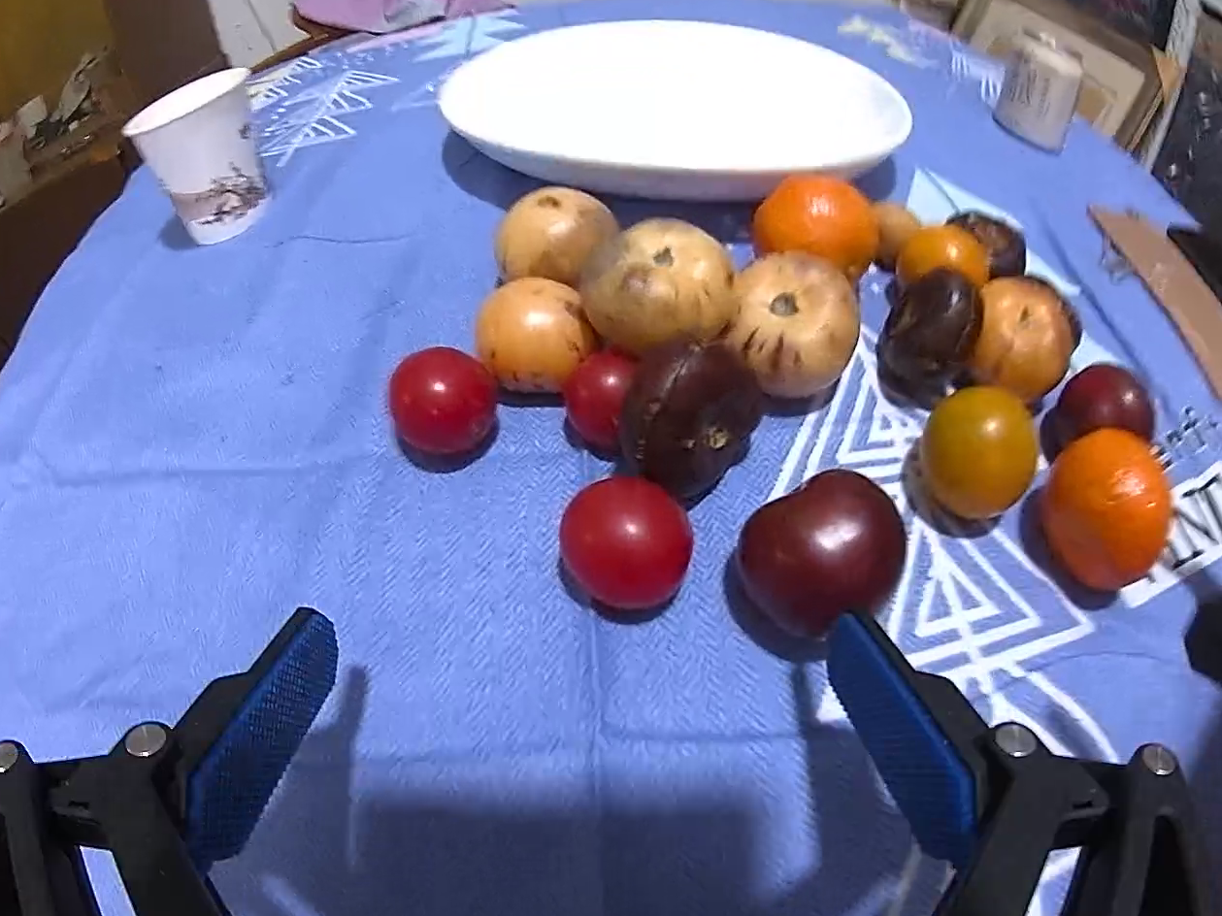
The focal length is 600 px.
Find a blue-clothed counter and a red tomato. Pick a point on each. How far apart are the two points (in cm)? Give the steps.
Blue-clothed counter: pixel (153, 411), depth ≈ 19.3 cm
Red tomato: pixel (626, 542), depth ≈ 13.0 cm
Offset across the image ≈ 18.3 cm
Depth offset = 19.3 - 13.0 = 6.3 cm
Distance = sqrt(offset across the image^2 + depth offset^2) = sqrt(18.3^2 + 6.3^2) = 19.4 cm
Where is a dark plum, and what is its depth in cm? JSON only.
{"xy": [820, 549], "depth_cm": 11.6}
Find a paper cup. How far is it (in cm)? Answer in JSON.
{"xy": [202, 156], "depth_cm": 23.0}
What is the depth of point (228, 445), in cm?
18.2
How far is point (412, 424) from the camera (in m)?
0.161
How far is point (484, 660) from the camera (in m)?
0.137
